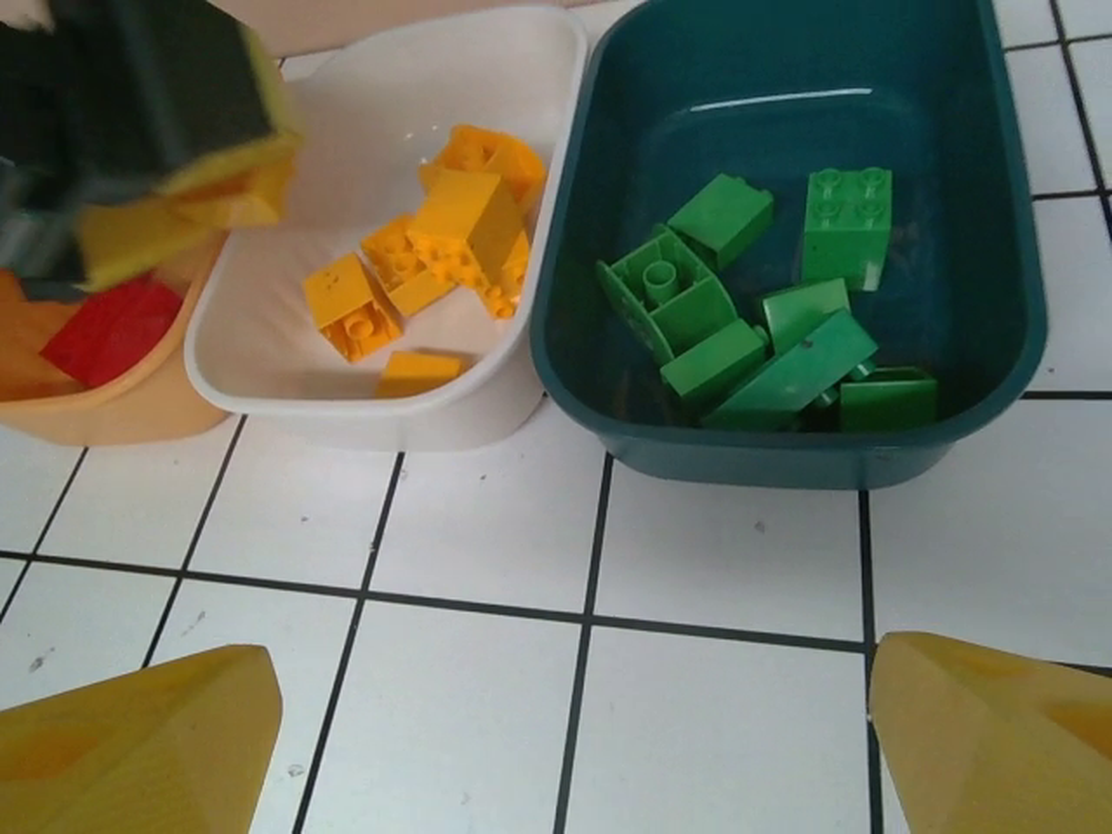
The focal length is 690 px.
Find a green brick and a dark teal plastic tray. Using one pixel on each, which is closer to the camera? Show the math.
Green brick: pixel (847, 226), depth ≈ 26.5 cm
Dark teal plastic tray: pixel (770, 94), depth ≈ 35.4 cm
Comparison: 26.5 < 35.4
Closer: green brick
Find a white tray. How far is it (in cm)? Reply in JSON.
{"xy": [379, 108], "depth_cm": 40.0}
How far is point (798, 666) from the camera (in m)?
0.236
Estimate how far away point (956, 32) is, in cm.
28.5
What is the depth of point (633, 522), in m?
0.276
